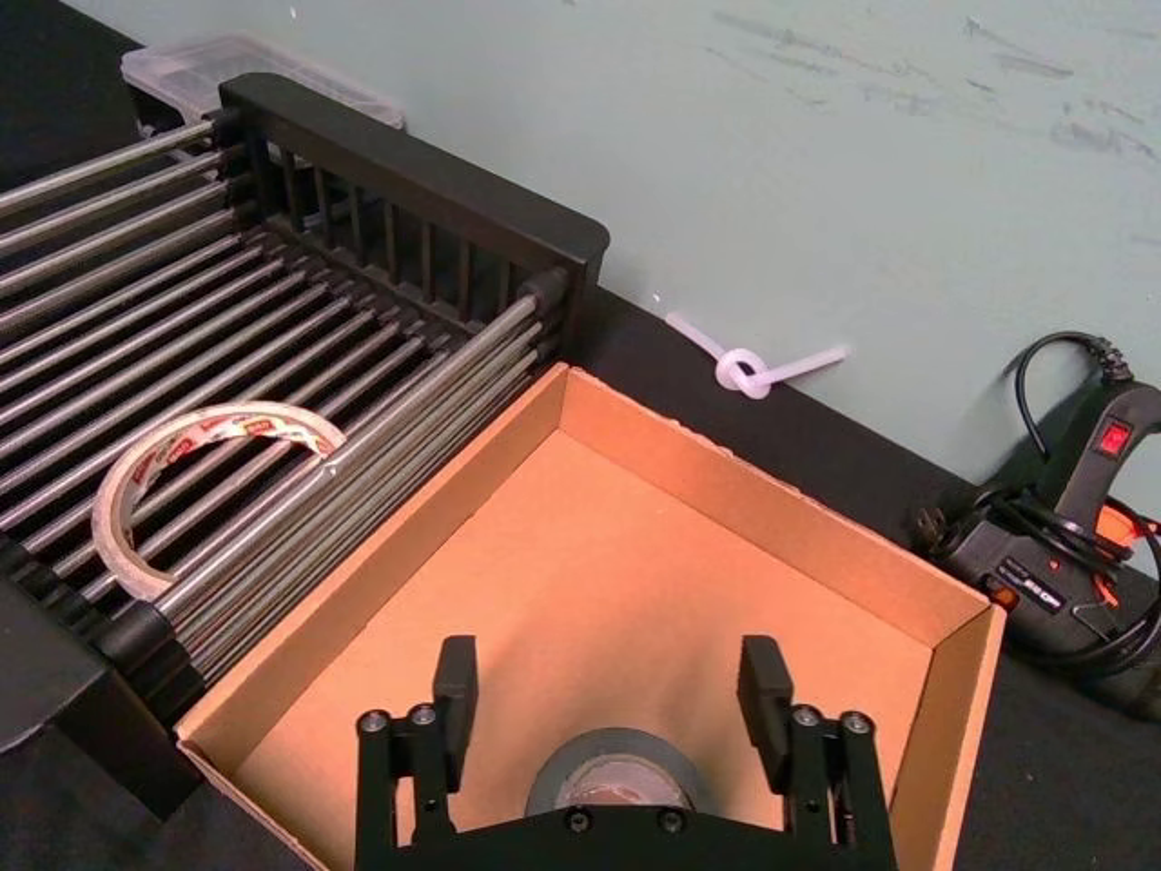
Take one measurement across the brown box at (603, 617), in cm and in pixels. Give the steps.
Real size ≈ 24.4 cm
Endpoints: (291, 616), (1002, 620)
Size in the image = √((1002 − 291)² + (620 − 616)²) = 711 px
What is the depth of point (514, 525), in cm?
30.1
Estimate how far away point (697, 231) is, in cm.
36.5
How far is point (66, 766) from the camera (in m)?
0.219
